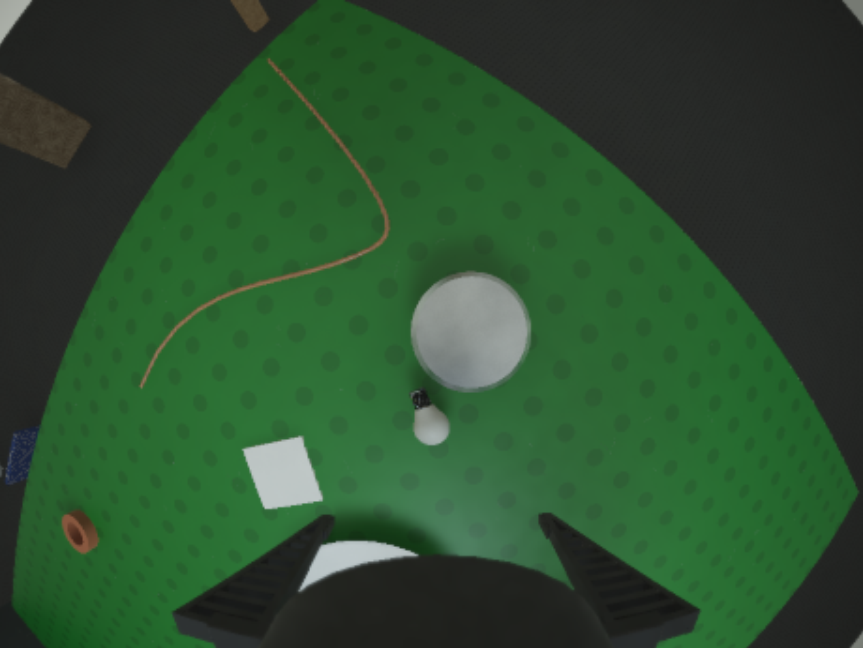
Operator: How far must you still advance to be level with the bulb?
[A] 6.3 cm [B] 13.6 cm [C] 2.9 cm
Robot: B
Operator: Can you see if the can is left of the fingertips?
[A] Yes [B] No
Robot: B
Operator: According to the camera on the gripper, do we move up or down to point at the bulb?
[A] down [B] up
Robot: B
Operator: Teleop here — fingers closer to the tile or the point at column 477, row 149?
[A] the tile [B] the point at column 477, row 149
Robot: A
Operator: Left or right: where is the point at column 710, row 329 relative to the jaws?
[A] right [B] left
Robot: A
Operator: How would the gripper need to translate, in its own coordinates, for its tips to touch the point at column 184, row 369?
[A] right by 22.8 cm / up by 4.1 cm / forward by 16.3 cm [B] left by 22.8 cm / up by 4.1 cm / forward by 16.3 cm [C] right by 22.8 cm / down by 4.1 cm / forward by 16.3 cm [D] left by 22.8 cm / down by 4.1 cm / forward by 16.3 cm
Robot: B
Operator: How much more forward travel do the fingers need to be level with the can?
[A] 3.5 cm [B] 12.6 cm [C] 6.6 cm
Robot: B
